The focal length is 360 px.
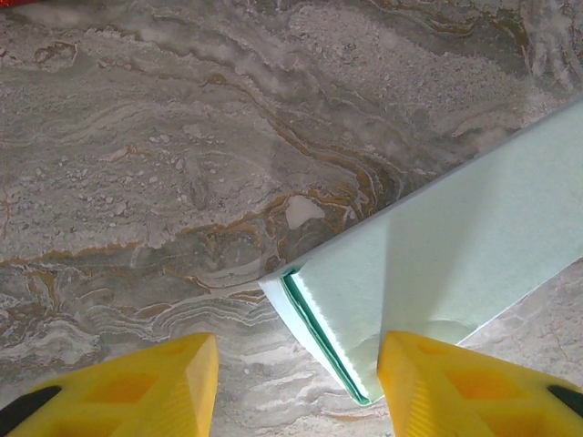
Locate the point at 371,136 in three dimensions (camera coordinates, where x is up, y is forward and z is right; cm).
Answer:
(5.0, 21.6, 4.5)

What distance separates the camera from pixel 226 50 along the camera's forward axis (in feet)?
0.690

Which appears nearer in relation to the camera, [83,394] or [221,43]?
[83,394]

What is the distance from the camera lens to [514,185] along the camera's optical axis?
0.358 ft

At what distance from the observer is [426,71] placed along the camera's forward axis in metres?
0.229

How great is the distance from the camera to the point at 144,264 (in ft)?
0.606

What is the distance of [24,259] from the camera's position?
0.579ft

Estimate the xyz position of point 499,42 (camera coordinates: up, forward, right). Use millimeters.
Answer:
(121, 242, 139)

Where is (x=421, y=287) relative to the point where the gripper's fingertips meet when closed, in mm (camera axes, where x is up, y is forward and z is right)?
(16, 8, 34)

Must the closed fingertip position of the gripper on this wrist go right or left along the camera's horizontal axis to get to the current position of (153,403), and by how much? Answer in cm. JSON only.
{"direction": "left", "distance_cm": 2.5}

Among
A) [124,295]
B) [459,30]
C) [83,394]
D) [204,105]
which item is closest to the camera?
[83,394]

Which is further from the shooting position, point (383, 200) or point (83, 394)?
point (383, 200)

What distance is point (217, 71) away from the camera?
208 millimetres

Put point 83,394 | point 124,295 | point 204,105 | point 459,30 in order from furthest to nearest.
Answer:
point 459,30 → point 204,105 → point 124,295 → point 83,394

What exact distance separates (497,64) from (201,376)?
0.264 metres

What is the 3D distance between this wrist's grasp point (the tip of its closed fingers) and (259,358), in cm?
10.3

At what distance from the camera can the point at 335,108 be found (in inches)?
8.48

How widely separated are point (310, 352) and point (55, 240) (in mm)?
144

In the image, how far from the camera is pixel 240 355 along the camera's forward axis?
185 millimetres

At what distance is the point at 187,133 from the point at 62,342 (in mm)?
124

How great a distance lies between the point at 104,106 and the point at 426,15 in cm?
21.0

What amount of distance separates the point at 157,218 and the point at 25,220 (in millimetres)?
64

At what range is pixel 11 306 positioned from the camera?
172 mm

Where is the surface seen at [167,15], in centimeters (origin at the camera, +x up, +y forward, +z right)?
(12.0, 20.8, -7.6)

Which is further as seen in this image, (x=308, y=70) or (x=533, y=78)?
(x=533, y=78)

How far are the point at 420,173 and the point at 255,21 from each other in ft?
0.448

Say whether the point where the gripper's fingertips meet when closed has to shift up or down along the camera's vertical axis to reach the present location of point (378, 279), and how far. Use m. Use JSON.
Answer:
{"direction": "up", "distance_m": 0.018}
